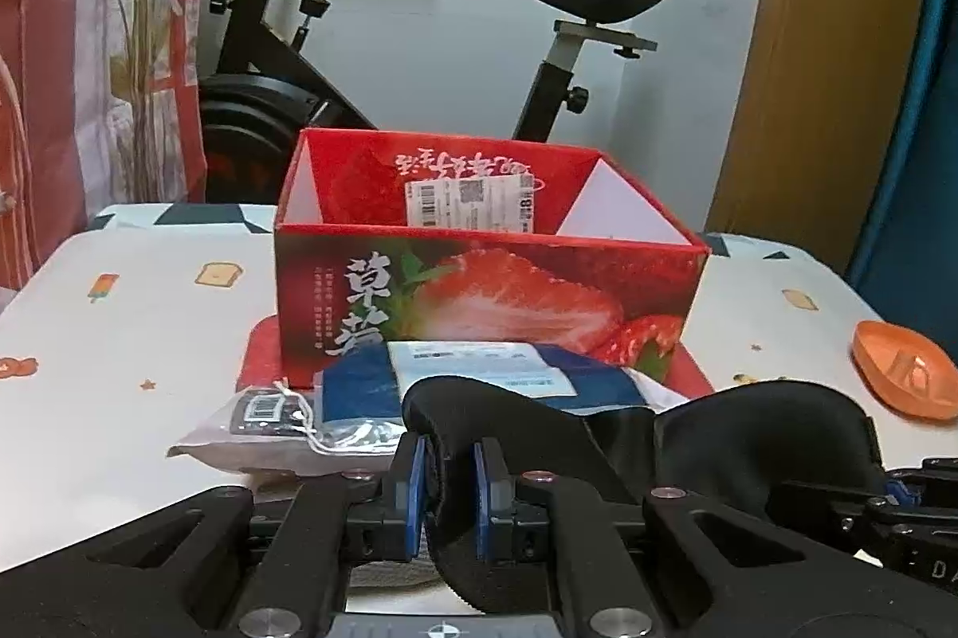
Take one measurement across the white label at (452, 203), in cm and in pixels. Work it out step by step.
True size ~ 13.2 cm
Edge pixels: (406, 203), (533, 203)
Size in the image = 533 - 406 = 127 px
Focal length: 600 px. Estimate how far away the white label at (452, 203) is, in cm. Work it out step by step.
Depth = focal length * true size / size in the image = 600 * 13.2 / 127 = 62.4 cm
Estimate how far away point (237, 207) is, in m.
0.699
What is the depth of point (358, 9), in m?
1.214
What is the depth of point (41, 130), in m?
0.475
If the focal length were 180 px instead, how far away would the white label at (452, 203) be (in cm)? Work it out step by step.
Depth = focal length * true size / size in the image = 180 * 13.2 / 127 = 18.7 cm
